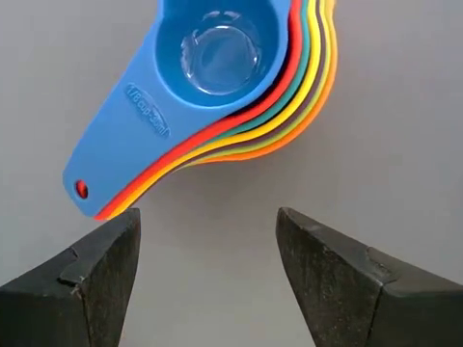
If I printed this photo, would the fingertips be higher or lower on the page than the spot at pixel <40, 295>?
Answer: higher
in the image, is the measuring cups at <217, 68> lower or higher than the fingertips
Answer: higher
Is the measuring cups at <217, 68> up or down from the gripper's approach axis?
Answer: up
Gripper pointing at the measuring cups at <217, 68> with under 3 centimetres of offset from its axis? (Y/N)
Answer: N
